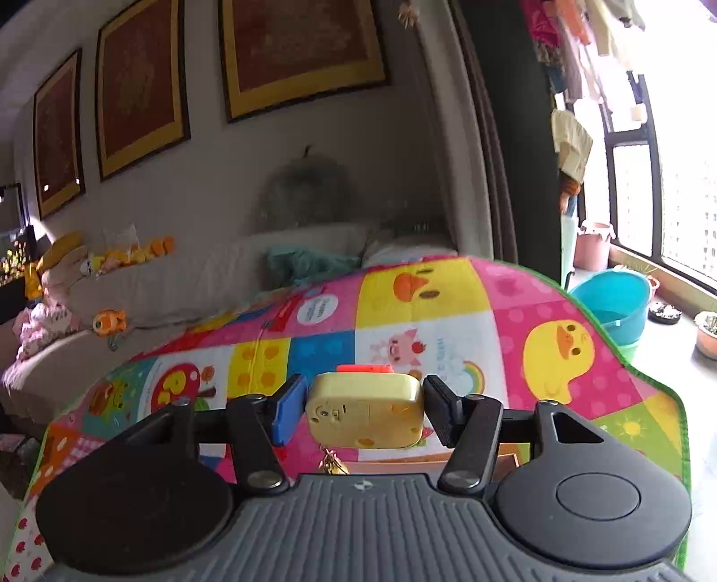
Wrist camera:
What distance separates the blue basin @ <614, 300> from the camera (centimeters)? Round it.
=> 100 cm
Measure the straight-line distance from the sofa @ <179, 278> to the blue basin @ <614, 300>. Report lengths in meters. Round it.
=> 1.72 m
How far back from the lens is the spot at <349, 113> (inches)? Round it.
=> 45 in
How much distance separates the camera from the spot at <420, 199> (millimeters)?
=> 1210 mm
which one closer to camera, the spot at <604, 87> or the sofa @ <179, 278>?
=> the sofa @ <179, 278>
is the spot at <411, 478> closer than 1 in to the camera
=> no
